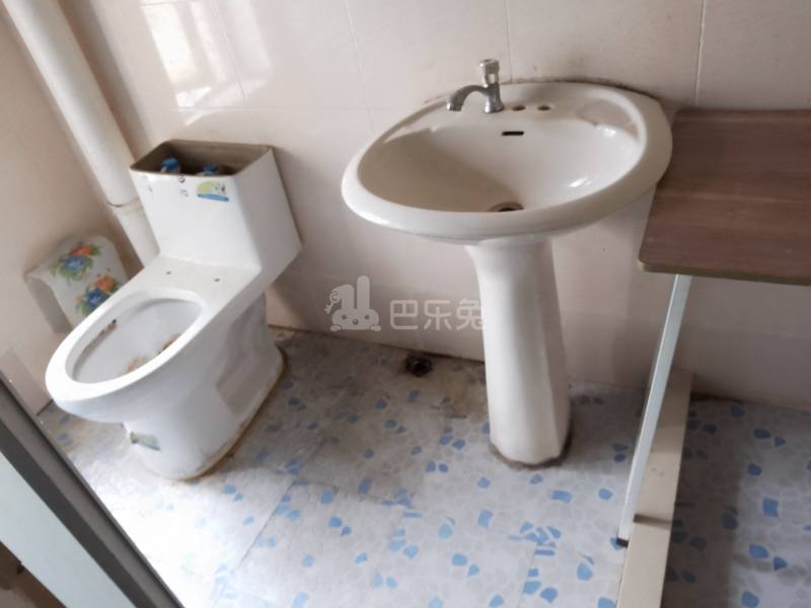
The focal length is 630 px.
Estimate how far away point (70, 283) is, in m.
1.925
